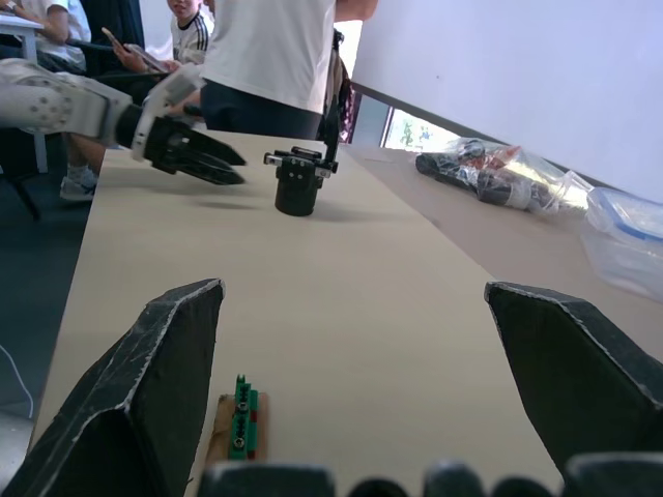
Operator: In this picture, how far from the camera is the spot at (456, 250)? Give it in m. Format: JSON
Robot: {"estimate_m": 0.477}
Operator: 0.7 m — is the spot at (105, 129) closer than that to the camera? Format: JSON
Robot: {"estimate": true}
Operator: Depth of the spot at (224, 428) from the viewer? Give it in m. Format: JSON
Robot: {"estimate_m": 0.214}
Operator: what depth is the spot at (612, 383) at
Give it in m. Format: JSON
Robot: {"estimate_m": 0.063}
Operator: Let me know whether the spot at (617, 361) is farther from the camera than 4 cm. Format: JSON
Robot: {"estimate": true}
